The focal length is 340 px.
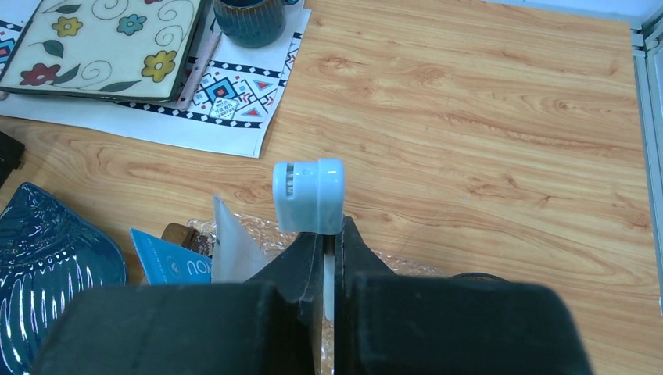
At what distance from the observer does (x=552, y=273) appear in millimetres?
319

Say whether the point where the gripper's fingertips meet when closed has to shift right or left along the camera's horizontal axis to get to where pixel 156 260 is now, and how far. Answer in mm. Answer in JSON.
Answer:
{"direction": "left", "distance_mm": 83}

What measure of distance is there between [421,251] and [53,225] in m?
0.354

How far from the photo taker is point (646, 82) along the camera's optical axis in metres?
0.418

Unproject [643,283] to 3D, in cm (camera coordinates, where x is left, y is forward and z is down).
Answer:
(-29.8, 31.4, 9.2)

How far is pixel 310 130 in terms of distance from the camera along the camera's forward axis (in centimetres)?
38.1

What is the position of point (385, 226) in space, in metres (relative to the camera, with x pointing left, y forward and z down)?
(-0.057, 0.338, 0.042)

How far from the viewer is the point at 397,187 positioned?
35.4 cm

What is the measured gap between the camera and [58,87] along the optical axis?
38.3 cm

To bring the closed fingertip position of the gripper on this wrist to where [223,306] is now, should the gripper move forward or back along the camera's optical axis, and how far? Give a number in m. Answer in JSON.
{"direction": "back", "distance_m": 0.116}

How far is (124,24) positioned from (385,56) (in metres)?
0.338

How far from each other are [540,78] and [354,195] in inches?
10.81

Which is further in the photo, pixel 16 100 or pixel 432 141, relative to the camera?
pixel 16 100

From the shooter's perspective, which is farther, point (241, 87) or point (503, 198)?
point (241, 87)

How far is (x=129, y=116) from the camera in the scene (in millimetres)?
390

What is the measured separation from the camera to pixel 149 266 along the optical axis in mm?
166

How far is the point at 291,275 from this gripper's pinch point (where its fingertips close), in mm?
66

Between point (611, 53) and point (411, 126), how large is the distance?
280mm

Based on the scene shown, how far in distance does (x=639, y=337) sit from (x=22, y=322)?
1.780ft

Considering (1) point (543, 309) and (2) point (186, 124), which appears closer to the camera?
(1) point (543, 309)

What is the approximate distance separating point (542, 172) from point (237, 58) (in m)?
0.379

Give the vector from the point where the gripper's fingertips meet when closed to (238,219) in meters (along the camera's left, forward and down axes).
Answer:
(0.085, 0.194, 0.016)

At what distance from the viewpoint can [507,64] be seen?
0.412 meters

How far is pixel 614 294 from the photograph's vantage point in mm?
311

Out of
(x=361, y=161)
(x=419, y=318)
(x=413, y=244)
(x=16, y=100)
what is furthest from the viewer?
(x=16, y=100)

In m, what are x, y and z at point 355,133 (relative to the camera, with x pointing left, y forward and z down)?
(-0.031, 0.379, -0.058)

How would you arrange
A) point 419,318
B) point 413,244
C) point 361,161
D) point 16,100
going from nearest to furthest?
point 419,318
point 413,244
point 361,161
point 16,100
